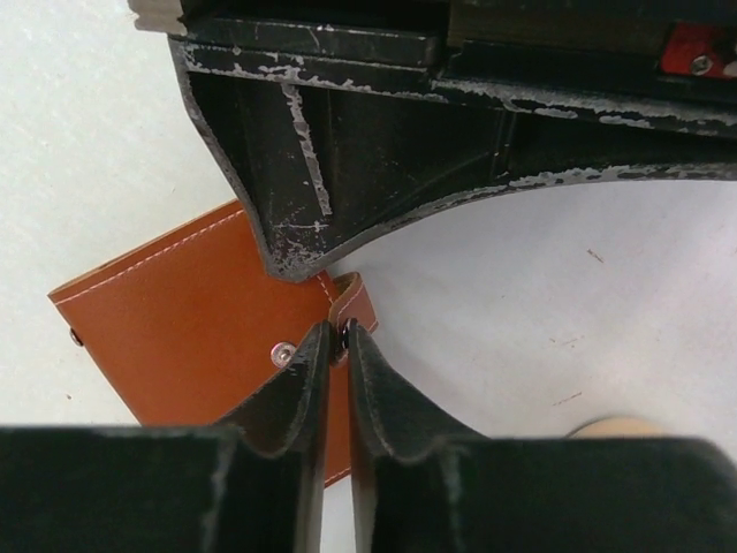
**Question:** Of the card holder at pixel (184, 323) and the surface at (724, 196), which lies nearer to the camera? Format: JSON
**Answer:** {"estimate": "card holder at pixel (184, 323)"}

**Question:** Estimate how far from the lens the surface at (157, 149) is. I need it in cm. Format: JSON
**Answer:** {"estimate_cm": 15.1}

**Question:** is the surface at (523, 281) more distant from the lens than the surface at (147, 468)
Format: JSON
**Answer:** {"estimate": true}

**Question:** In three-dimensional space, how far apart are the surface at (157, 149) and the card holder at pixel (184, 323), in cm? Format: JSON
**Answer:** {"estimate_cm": 5.5}

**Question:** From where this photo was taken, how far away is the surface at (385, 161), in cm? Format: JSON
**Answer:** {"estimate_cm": 10.8}

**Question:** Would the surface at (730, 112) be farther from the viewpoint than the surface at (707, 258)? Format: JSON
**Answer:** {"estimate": false}

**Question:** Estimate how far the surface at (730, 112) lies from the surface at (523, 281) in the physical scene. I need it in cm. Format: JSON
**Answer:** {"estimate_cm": 14.0}

